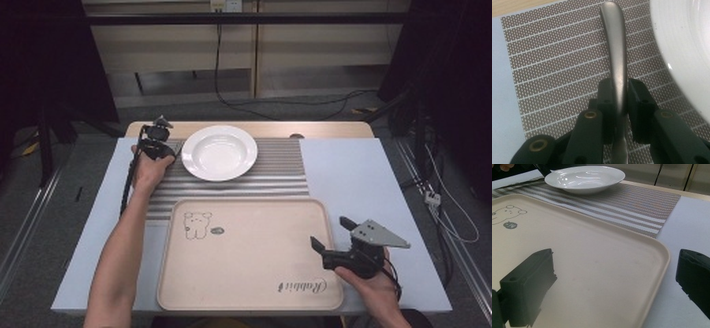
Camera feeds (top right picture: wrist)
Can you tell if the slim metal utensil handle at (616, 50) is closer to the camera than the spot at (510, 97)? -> yes
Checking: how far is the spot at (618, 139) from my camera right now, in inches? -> 3.6
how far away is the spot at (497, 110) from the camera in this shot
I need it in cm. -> 11.9
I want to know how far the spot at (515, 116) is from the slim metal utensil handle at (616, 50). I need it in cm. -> 9.1
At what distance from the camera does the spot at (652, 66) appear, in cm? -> 12.3
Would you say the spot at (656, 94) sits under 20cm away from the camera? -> yes
